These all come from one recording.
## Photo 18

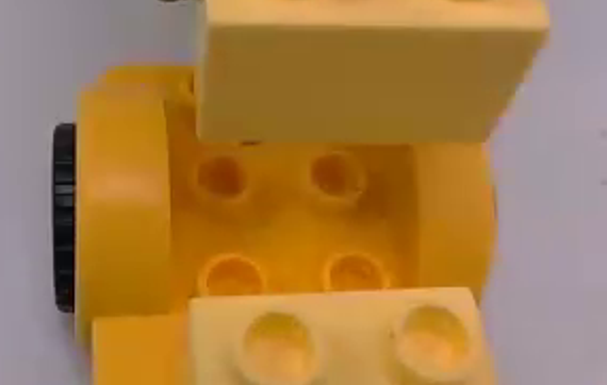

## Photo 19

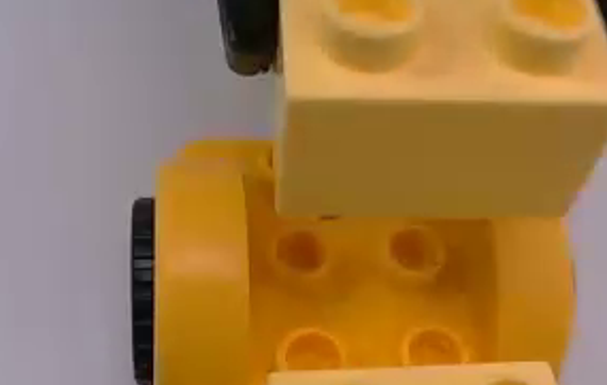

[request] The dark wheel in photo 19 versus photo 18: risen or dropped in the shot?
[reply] Dropped.
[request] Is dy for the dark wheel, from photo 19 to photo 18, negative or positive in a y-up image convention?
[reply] Positive.
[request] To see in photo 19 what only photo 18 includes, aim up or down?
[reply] Down.
